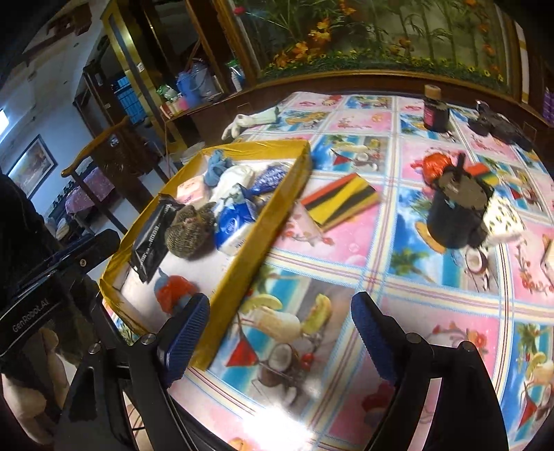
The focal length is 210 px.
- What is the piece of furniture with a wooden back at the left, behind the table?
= A chair
- Out of the light blue cloth at <216, 167> and the gold-rimmed white tray at <277, 205>, which is closer in?
= gold-rimmed white tray
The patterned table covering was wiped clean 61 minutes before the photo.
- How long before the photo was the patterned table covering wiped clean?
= It was wiped clean 61 minutes before the photo.
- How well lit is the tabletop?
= The tabletop is brightly lit, with a glare spot near the bottom of the picture.
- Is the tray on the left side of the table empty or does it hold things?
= The tray holds several things.
